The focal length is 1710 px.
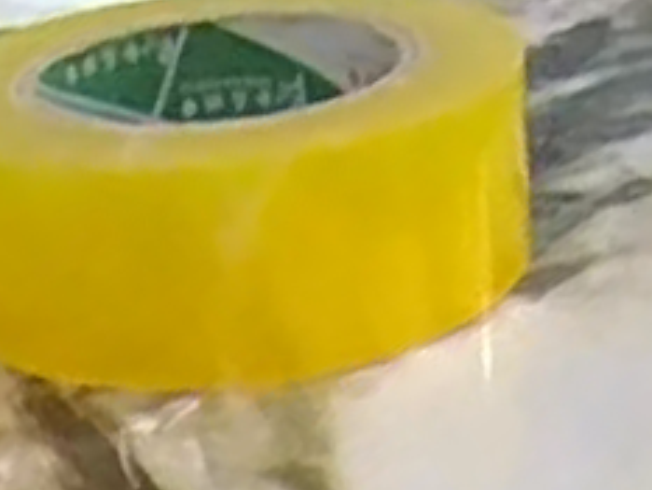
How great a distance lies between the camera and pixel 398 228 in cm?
30.5

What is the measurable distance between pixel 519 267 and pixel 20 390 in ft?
0.331

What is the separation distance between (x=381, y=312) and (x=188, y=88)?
0.331ft

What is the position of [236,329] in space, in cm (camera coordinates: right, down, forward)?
(-1.6, 1.5, 30.0)

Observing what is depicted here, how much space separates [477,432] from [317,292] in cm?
3.9

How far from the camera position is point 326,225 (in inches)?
11.73

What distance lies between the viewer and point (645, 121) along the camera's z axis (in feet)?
1.366

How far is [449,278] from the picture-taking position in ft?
1.030

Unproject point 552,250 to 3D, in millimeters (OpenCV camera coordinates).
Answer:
(47, 1, 352)

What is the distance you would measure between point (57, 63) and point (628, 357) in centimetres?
13.7

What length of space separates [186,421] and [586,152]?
14.5cm

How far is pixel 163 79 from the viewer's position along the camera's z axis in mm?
384

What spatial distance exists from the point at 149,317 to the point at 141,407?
0.016m

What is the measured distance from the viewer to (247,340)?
30.2 centimetres

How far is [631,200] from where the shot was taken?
1.216 ft

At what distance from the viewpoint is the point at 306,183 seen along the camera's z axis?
292mm

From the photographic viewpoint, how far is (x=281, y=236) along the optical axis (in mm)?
295

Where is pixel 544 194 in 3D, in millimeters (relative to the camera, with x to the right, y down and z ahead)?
(49, -11, 384)

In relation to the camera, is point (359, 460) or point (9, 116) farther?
point (9, 116)
